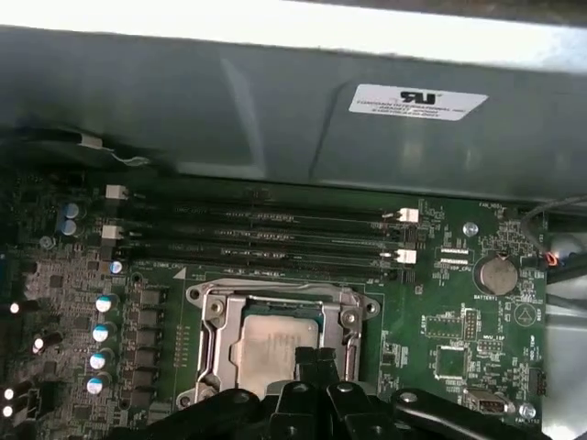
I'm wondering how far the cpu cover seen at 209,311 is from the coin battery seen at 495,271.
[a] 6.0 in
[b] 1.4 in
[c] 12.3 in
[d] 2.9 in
a
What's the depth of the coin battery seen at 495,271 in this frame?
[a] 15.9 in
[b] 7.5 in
b
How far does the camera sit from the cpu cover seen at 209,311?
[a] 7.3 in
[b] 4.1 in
a
